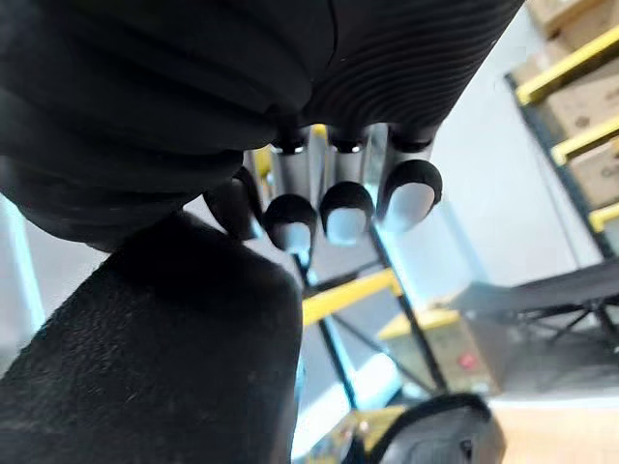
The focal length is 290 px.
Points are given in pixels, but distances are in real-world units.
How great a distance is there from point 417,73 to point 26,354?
0.13 metres

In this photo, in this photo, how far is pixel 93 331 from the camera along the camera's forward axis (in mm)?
90

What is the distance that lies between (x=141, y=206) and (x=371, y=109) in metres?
0.07

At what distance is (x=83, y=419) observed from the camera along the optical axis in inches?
3.00

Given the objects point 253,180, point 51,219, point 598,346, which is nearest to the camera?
point 51,219

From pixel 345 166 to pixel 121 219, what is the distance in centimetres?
7.6

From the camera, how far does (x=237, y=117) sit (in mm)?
60

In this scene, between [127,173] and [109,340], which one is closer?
[127,173]

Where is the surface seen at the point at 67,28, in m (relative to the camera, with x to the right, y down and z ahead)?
(-0.032, -0.030, 0.039)

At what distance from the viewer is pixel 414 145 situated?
9.7cm

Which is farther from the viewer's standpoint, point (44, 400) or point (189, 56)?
point (44, 400)

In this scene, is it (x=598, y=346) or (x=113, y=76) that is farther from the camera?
(x=598, y=346)

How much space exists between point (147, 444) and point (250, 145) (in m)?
0.08

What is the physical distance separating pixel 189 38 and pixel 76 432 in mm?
94

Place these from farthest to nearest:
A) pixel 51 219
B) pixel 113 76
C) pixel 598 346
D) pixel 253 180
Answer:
1. pixel 598 346
2. pixel 253 180
3. pixel 51 219
4. pixel 113 76

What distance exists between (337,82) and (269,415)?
0.10 m

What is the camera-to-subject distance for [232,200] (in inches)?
4.07

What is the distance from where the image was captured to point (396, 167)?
10.3 centimetres

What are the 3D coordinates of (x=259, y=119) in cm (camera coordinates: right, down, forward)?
(-0.9, -2.7, 6.5)

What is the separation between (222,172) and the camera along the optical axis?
0.235ft

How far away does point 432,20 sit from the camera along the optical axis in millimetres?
57

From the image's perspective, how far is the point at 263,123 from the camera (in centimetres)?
6.6

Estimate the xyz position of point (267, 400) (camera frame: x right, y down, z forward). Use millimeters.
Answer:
(-12, 55, 101)
